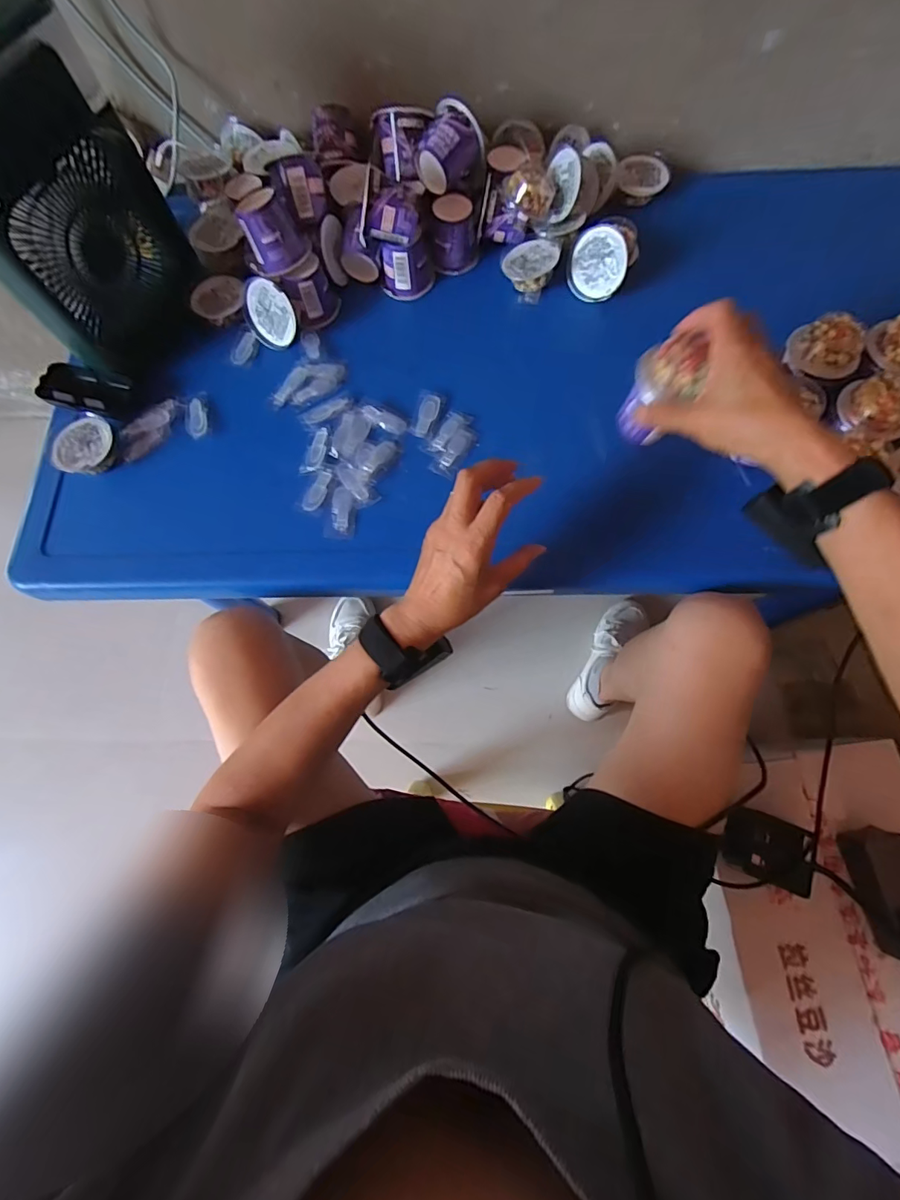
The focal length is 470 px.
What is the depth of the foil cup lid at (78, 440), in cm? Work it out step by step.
Endpoints: (51, 445), (114, 445)
Physical size ≈ 7.0 cm
Size in pixels = 114 - 51 = 63 px
Depth = focal length × physical size / size in pixels = 470 × 7.0 / 63 = 52.2 cm
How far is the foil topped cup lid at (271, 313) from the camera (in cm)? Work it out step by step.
Endpoints: (253, 277), (286, 348)
Physical size ≈ 9.4 cm
Size in pixels = √((286 - 253)² + (348 - 277)²) = 78 px
Depth = focal length × physical size / size in pixels = 470 × 9.4 / 78 = 56.6 cm
